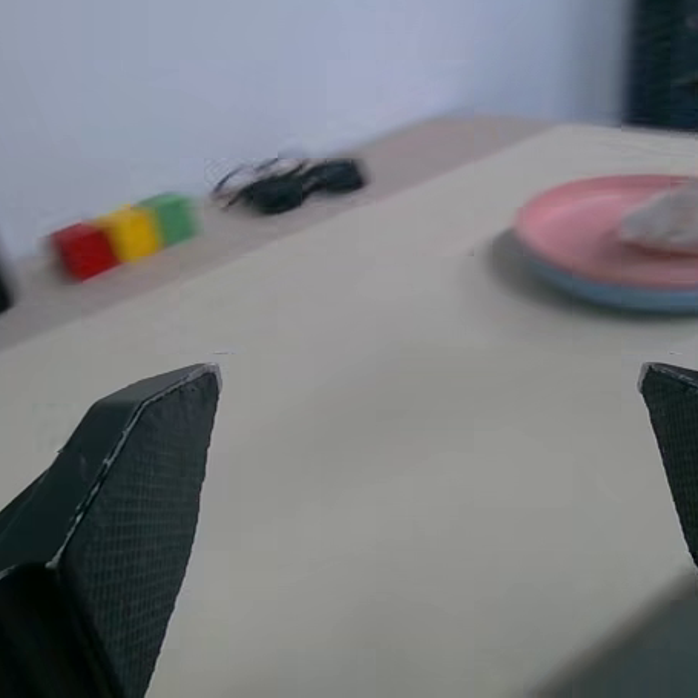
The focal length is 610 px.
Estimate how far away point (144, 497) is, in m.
0.072
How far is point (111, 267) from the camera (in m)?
0.561
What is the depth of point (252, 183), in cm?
65.9
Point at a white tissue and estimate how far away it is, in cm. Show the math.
Location: (688, 218)
Edges: (678, 187), (678, 253)
Size in the image = 253 - 187 = 66 px
Physical size ≈ 4.7 cm
Depth = focal length * physical size / size in the image = 610 * 4.7 / 66 = 43.4 cm
